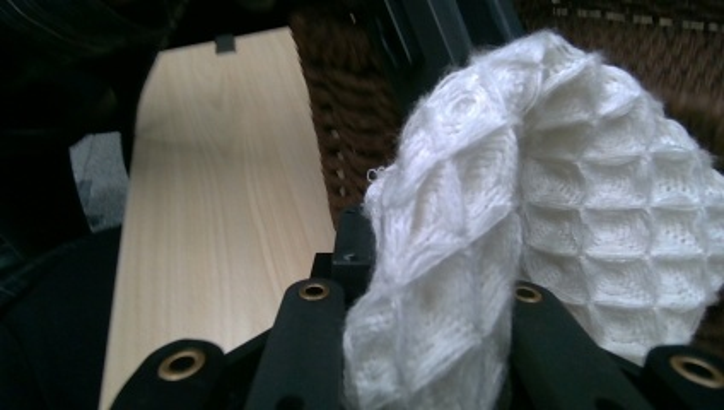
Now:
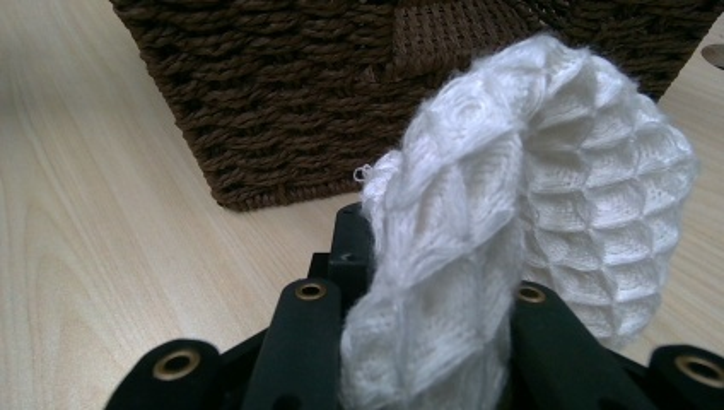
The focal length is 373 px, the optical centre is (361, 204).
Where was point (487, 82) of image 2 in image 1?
moved
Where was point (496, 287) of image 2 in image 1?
moved
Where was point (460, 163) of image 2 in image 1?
moved
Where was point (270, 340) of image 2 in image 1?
on the gripper
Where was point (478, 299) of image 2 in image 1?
moved
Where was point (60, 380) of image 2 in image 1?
out of view
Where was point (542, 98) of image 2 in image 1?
moved
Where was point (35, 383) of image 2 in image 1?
out of view
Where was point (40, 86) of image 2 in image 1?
[266, 156]
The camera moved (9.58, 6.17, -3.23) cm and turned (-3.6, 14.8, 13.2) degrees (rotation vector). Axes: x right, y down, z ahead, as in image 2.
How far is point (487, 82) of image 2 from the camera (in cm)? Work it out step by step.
In image 1: it moved, so can't triangulate
Estimated depth ≈ 7.0 cm
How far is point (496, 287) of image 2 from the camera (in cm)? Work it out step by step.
In image 1: it moved, so can't triangulate
Estimated depth ≈ 6.5 cm
